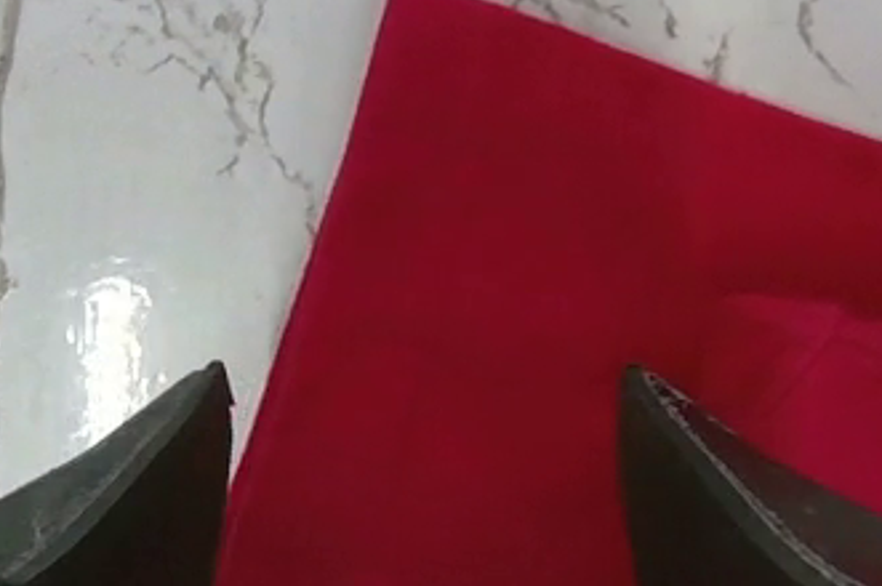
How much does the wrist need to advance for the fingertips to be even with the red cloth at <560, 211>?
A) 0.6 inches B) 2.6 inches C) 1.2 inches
C

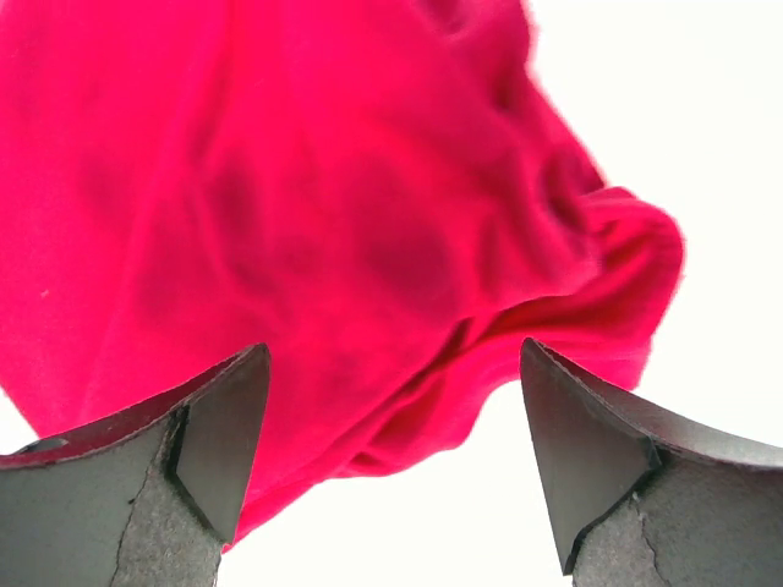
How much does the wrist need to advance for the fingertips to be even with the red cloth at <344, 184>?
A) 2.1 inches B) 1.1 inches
A

